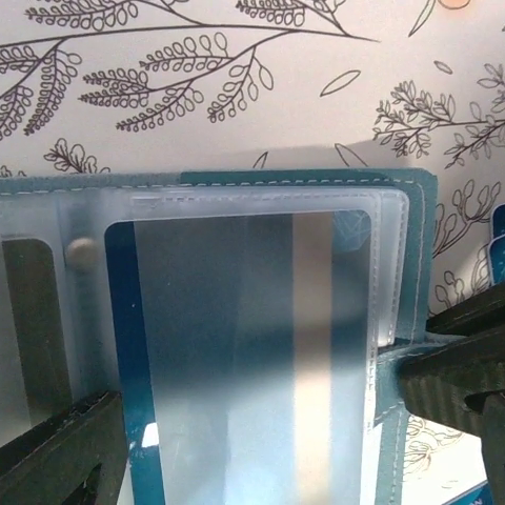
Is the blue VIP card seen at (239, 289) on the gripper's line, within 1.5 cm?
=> No.
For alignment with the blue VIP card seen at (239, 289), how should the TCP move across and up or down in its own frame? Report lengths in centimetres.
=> Left by 1.4 cm, up by 2.4 cm.
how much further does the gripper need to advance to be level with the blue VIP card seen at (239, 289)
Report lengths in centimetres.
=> Around 1.1 cm.
